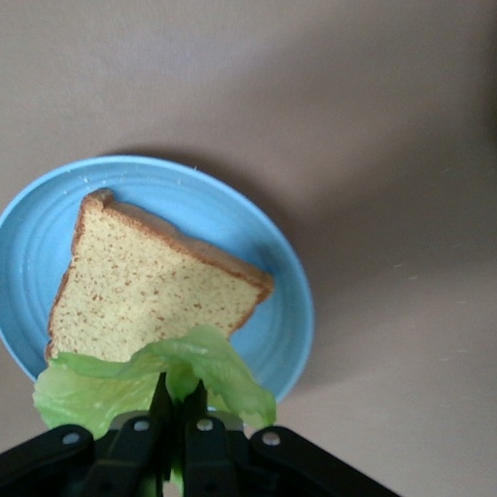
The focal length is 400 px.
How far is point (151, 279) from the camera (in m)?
0.229
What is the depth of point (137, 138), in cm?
22.5
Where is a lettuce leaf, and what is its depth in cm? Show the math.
Location: (83, 390)
Endpoints: (35, 388), (252, 375)
Apparent size = √((252 − 35)² + (388 − 375)²) = 217 px
Physical size ≈ 9.1 cm
Depth = focal length × physical size / apparent size = 400 × 9.1 / 217 = 16.8 cm
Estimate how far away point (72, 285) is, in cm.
23.4
